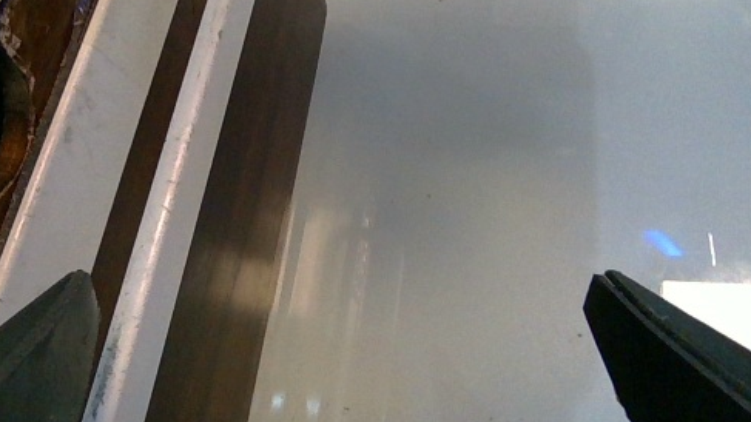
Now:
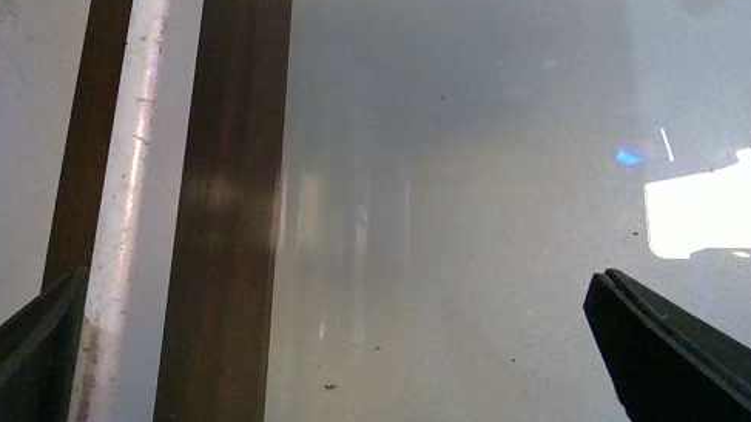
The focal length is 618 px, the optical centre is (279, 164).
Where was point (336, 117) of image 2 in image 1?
[338, 201]
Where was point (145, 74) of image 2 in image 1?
[175, 163]
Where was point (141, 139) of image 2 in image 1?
[166, 208]
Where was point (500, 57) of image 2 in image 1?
[484, 165]
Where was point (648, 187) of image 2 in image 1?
hidden
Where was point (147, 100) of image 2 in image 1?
[174, 182]
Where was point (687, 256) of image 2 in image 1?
hidden
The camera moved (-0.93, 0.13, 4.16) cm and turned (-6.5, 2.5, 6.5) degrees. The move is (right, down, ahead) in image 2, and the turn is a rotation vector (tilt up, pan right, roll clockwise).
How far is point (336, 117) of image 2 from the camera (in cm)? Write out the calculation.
Match in image 1: (338, 201)
Lens distortion: small
Without the rotation = (338, 201) rotated by (6.5, -2.5, -6.5) degrees = (311, 126)
Disparity in x = 311 - 336 = -25 px
Pixels from centre = 311 - 279 = 32 px
Depth = (focal length * move right - pixels from centre * move ahead) / disparity = (618 * (-0.93) - 32 * 4.16) / (-25) = (-574.74 - 133.12) / (-25) = -707.86 / (-25) = 28.3 cm
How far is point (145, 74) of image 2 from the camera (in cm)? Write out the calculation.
Match in image 1: (175, 163)
Lens distortion: small
Without the rotation = (175, 163) rotated by (6.5, -2.5, -6.5) degrees = (143, 106)
Disparity in y = 106 - 74 = 32 px
Pixels from centre = 106 - 164 = -58 px
Depth = (focal length * move down - pixels from centre * move ahead) / disparity = (618 * 0.13 - (-58) * 4.16) / 32 = (80.34 - (-241.28)) / 32 = 321.62 / 32 = 10.1 cm
